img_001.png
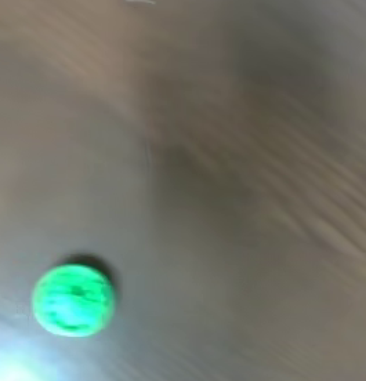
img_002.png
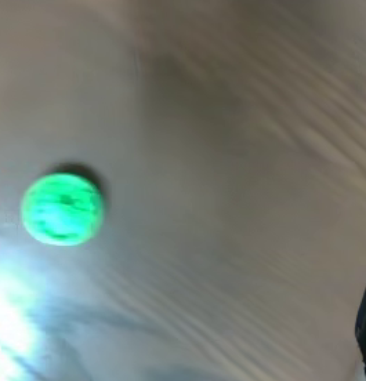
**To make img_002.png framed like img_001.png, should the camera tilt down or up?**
up

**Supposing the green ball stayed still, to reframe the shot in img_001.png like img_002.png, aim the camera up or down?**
down

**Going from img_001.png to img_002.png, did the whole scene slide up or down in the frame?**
up

